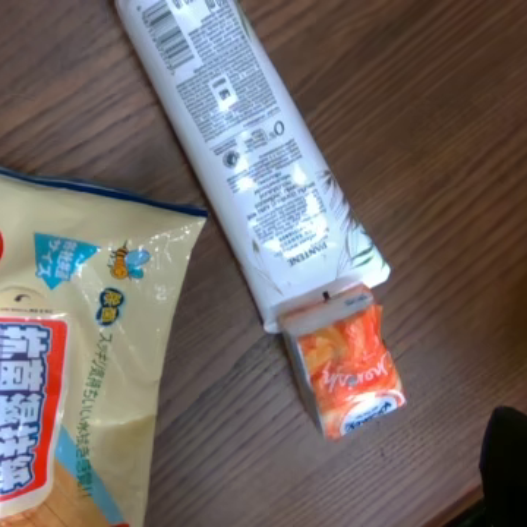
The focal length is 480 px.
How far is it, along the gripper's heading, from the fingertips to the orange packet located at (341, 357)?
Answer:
Around 12.8 cm forward.
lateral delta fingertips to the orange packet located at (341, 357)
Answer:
6.1 cm right, more or less.
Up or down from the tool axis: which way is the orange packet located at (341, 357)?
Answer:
Move the gripper down.
